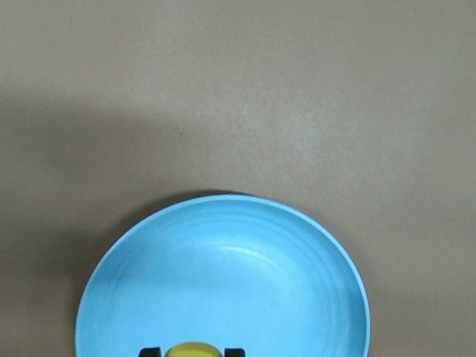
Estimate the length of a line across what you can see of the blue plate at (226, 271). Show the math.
Physical span ≈ 18.7 cm
Opposite edges: (87, 286), (368, 317)
Span in the image = √((368 − 87)² + (317 − 286)²) = 283 px
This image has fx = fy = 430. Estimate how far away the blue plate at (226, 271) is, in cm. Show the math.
Depth = focal length × physical span ÷ span in the image = 430 × 18.7 ÷ 283 = 28.4 cm
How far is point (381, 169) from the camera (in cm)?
30.4
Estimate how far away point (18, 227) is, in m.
0.288
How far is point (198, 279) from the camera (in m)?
0.299
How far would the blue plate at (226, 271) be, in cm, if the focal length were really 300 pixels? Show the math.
Depth = focal length × physical span ÷ span in the image = 300 × 18.7 ÷ 283 = 19.8 cm
